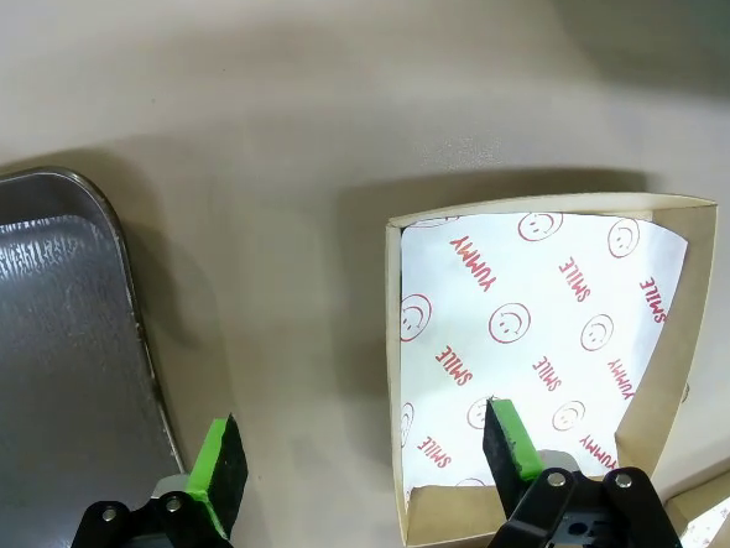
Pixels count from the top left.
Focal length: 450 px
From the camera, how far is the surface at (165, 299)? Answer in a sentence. The depth of the surface at (165, 299) is 158 mm.
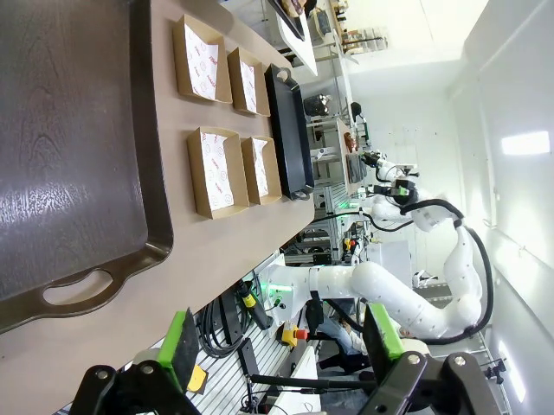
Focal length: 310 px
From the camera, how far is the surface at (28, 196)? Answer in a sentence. The depth of the surface at (28, 196) is 219 mm.
